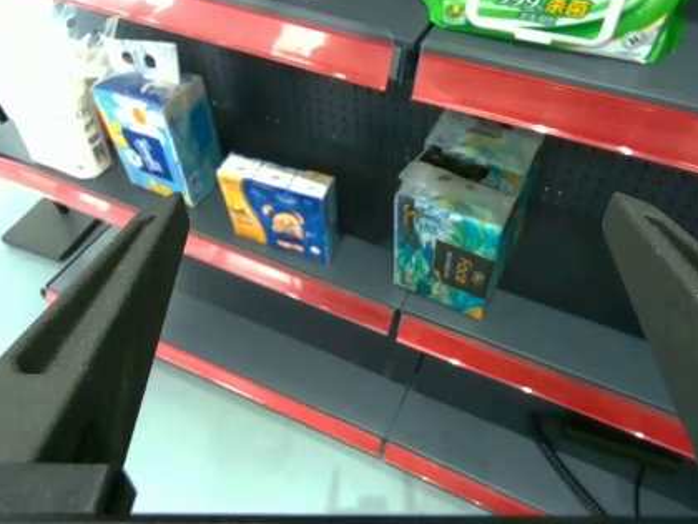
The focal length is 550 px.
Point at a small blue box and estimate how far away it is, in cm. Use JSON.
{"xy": [153, 110], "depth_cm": 74.1}
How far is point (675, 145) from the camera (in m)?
0.395
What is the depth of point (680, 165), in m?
0.398
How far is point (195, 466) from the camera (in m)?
1.102
